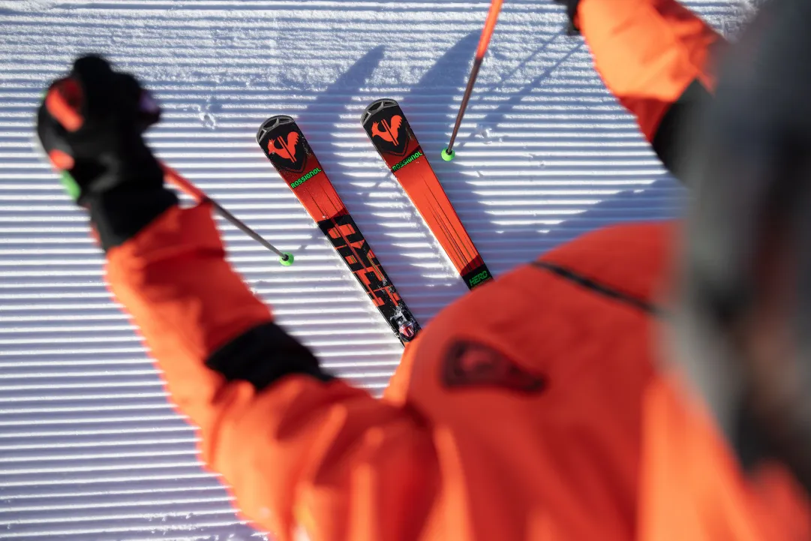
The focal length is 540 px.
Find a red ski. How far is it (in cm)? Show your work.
Pixel: (332, 217)
Edge pixels: (268, 120), (412, 338)
Span in pixels = sqrt((412 - 268)^2 + (338 - 120)^2) = 261 px
Physical span ≈ 63.5 cm
Distance = focal length * physical span / span in pixels = 540 * 63.5 / 261 = 131.4 cm
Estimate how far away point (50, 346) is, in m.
1.287
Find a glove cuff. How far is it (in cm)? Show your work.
Pixel: (126, 211)
Edge pixels: (93, 223), (174, 194)
Span in pixels = sqrt((174 - 93)^2 + (223 - 194)^2) = 86 px
Physical span ≈ 12.9 cm
Distance = focal length * physical span / span in pixels = 540 * 12.9 / 86 = 81.0 cm
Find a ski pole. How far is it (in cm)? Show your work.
Pixel: (173, 176)
Edge pixels: (57, 83), (292, 259)
Span in pixels = sqrt((292 - 57)^2 + (259 - 83)^2) = 294 px
Physical span ≈ 49.8 cm
Distance = focal length * physical span / span in pixels = 540 * 49.8 / 294 = 91.5 cm
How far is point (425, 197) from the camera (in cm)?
134.9
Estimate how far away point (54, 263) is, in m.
1.298
